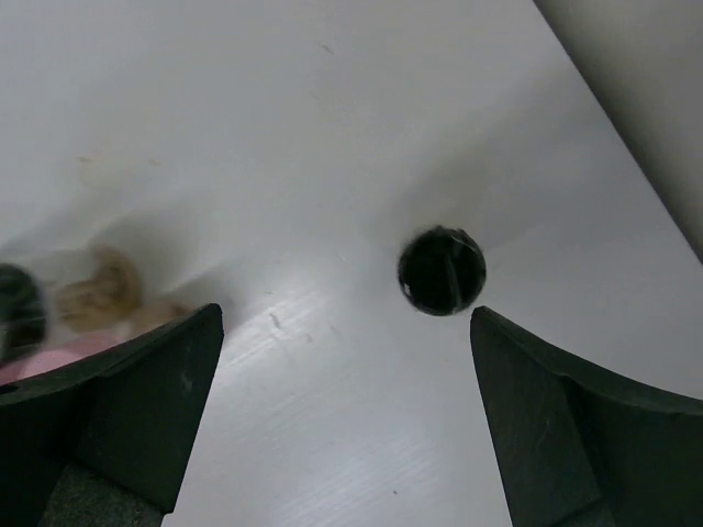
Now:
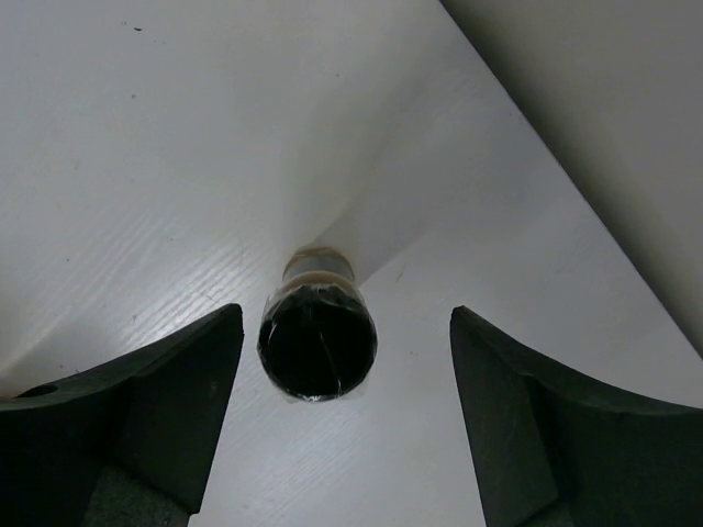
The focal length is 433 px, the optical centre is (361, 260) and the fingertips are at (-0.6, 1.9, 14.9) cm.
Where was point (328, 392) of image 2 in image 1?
[444, 308]
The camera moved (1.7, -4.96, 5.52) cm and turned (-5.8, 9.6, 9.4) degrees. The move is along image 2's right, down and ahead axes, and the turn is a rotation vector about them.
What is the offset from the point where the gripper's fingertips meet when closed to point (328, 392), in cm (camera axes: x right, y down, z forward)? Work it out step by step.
Same point in image 1: (444, 308)
Lens distortion: small
With the camera's turn undone = (444, 308) rotated by (5.8, -9.6, -9.4) degrees = (373, 256)
Disparity in y = 256 - 392 = -136 px
Pixels from centre = 256 - 260 = -4 px
Depth = (focal length * move down - pixels from centre * move ahead) / disparity = (433 * (-4.96) - (-4) * 5.52) / (-136) = (-2147.68 - (-22.08)) / (-136) = -2125.6 / (-136) = 15.6 cm
Right of the camera = (x - centre x) * depth / focal length = (328 - 361) * 15.6 / 433 = -1.2 cm
Down from the camera = (y - centre y) * depth / focal length = (392 - 260) * 15.6 / 433 = 4.8 cm
Offset = (right, down, depth) - fingertips = (-1.2, 4.8, 15.6) - (-0.6, 1.9, 14.9) = (-0.6, 2.9, 0.7) cm
Between the fingers? no
